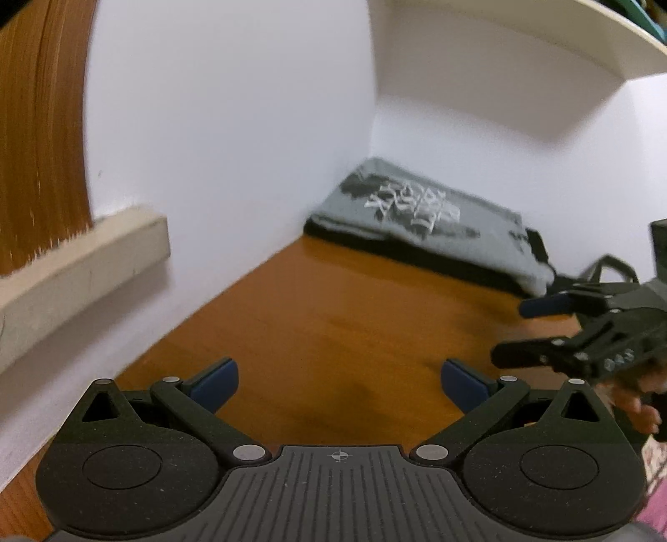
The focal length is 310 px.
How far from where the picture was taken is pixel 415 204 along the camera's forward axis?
0.474 meters

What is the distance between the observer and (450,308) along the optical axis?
31.5cm

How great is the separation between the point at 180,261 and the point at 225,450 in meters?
0.187

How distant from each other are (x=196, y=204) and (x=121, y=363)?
130 mm

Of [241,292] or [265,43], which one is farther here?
[241,292]

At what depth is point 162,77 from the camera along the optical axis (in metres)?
0.136

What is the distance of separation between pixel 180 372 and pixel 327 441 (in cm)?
11.5

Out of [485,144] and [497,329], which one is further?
[485,144]

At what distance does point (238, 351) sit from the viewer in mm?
227

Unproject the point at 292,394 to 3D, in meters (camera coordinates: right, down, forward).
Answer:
(-0.031, 0.073, 0.201)

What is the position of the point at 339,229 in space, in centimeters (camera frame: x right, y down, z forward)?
(-0.1, -7.2, 40.8)

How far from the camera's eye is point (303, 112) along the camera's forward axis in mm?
306

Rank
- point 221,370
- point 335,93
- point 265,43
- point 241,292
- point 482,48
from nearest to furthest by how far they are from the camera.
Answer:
point 221,370 < point 265,43 < point 241,292 < point 335,93 < point 482,48

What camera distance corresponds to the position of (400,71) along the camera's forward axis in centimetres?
50.9

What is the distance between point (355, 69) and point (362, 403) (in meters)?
0.445

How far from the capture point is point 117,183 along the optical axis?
14.1 centimetres

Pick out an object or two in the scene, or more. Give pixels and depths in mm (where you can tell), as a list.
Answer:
- pale ledge (84,254): 109 mm
- folded black garment (466,267): 358 mm
- wooden shelf (333,316): 283 mm
- white shelf board (570,31)

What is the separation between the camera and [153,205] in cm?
17.3
